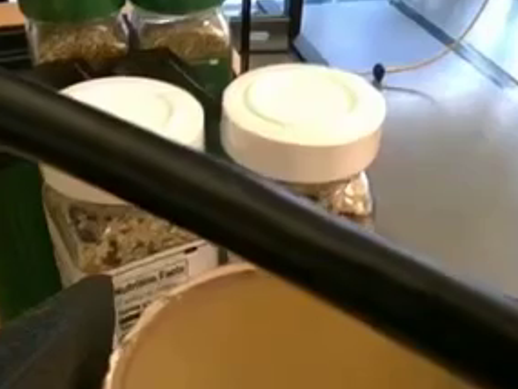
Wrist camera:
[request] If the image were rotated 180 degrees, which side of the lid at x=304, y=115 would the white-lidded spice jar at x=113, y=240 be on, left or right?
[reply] Right
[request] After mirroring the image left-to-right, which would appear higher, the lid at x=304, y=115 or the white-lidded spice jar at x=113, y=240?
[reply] The lid
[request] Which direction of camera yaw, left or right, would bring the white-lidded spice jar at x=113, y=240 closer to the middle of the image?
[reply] Left
